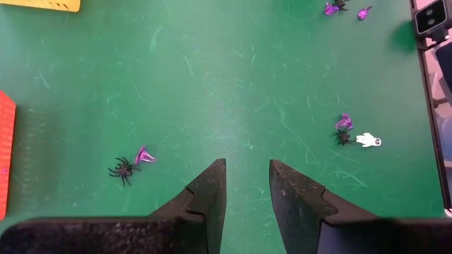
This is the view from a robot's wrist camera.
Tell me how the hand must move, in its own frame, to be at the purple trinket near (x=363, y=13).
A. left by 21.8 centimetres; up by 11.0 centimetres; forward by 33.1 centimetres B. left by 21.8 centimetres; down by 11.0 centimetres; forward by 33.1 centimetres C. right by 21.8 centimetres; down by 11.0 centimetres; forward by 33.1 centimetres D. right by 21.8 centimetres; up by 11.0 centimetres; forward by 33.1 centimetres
D
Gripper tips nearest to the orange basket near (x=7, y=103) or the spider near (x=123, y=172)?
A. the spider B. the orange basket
A
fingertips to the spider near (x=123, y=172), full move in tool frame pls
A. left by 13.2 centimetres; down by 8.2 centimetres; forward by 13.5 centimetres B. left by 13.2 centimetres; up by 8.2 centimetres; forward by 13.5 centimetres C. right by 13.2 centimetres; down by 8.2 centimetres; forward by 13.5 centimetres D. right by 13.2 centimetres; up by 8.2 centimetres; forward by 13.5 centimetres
A
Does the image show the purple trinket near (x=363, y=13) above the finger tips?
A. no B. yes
B
